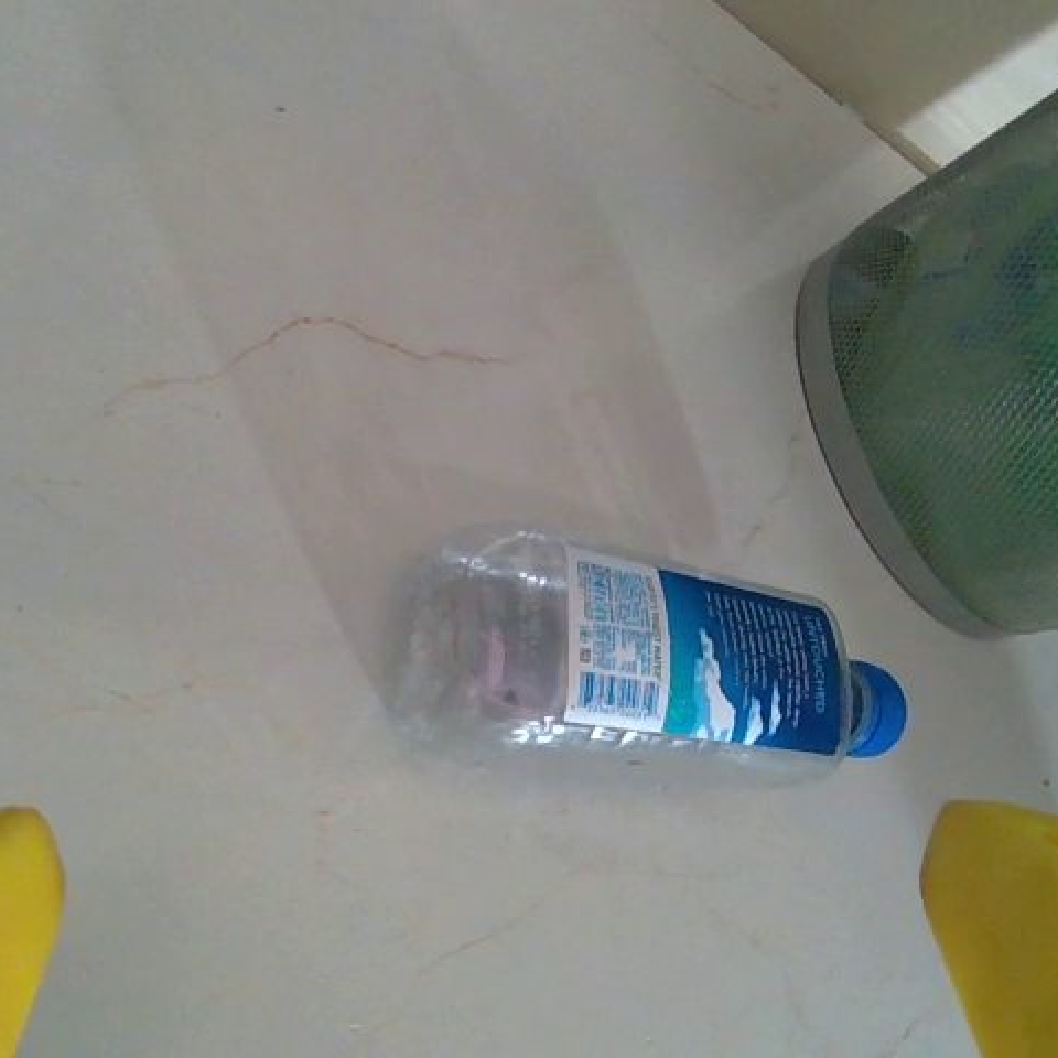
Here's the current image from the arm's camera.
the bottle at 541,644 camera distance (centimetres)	19.2
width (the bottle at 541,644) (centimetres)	4.8
